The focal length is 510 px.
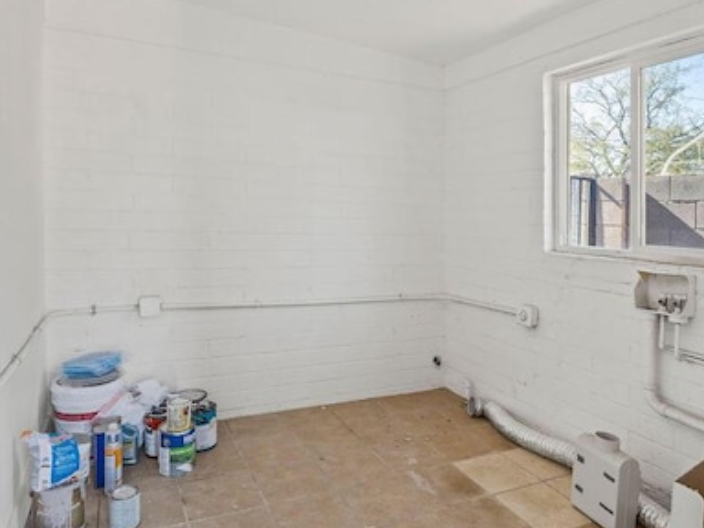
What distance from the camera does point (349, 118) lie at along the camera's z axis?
3.72 meters

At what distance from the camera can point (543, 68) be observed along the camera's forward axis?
123 inches

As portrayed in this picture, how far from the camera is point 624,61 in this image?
2.73 m

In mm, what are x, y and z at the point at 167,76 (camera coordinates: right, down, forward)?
(-1132, -1162, 3168)

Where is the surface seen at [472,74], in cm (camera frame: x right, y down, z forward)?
(89, -141, 375)

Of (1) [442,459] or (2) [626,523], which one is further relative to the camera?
(1) [442,459]

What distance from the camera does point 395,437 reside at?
127 inches

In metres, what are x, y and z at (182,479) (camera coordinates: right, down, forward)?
(-0.87, 1.11, 2.71)

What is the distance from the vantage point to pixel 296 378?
366cm

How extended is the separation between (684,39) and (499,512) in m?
2.42

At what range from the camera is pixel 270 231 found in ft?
11.5

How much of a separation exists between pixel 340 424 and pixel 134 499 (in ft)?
4.66

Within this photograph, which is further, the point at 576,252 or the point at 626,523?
the point at 576,252

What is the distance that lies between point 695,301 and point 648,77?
118 cm

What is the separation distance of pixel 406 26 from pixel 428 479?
2.74 meters

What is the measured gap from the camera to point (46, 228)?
9.70 ft

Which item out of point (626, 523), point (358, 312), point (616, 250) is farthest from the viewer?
point (358, 312)

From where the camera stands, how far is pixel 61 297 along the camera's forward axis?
3.01 meters

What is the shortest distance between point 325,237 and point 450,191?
1099 mm

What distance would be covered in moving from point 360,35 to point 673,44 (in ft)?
6.29

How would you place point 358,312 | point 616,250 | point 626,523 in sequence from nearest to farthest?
point 626,523, point 616,250, point 358,312

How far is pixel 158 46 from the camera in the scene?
3.12 meters
